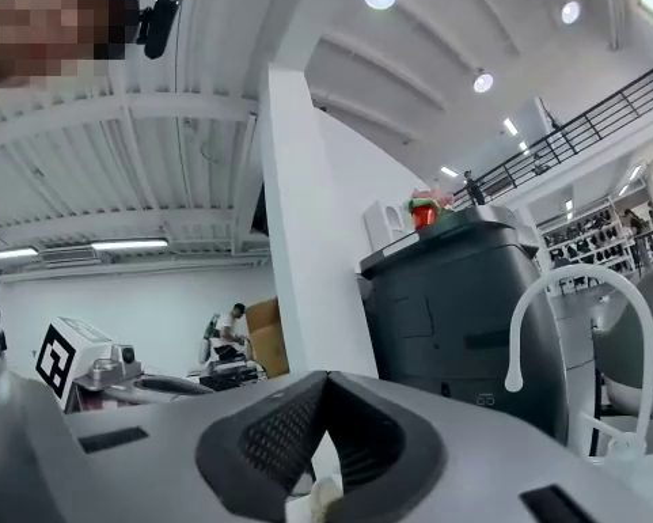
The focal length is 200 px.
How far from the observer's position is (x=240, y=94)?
1.395 m

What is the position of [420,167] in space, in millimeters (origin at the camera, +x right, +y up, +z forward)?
(2855, 2899, 5679)

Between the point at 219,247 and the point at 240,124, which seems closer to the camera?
the point at 240,124

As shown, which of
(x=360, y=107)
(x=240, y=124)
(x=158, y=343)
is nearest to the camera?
(x=240, y=124)

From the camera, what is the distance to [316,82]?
12.184 ft

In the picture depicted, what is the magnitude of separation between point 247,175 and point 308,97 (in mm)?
1266

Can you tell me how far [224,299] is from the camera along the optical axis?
12.217ft

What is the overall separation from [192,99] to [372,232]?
206.8 centimetres

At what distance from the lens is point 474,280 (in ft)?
1.464

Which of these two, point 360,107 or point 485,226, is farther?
point 360,107

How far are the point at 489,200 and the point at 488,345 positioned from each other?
596.7cm

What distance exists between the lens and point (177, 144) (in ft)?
5.396

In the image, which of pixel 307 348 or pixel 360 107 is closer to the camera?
pixel 307 348

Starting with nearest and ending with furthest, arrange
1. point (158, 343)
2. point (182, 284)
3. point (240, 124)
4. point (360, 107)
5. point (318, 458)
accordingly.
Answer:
1. point (318, 458)
2. point (240, 124)
3. point (158, 343)
4. point (182, 284)
5. point (360, 107)

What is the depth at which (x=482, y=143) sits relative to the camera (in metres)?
4.202

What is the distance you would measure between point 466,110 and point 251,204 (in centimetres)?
584.1

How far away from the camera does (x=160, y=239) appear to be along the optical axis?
105.60 inches

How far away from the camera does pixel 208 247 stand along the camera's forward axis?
3.720 metres

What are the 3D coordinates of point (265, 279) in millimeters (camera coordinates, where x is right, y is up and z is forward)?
(-1300, -370, 4249)

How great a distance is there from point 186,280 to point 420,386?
13.817 ft

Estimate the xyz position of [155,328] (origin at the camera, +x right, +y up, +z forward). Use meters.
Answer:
(-3.046, -1.152, 2.927)

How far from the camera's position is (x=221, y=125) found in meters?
1.634

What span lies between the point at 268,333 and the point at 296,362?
3.715 ft
